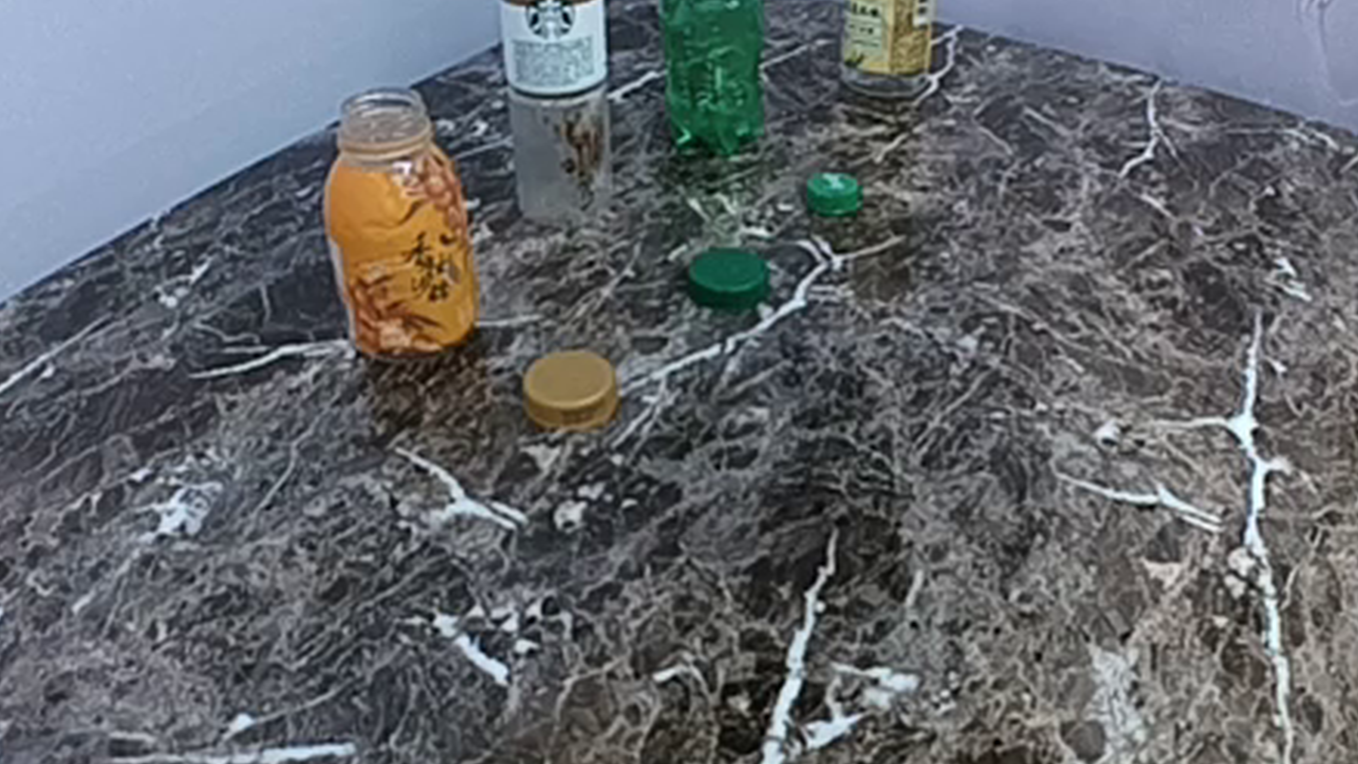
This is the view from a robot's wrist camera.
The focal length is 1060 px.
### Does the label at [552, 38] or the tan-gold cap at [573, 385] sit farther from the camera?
I think the label.

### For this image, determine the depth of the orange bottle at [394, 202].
It's 43 centimeters away.

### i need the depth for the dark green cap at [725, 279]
Roughly 51 centimeters.

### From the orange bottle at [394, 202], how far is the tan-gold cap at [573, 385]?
They're about 11 centimeters apart.

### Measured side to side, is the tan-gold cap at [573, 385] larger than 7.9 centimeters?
Nope.

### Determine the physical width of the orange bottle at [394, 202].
6 centimeters, roughly.

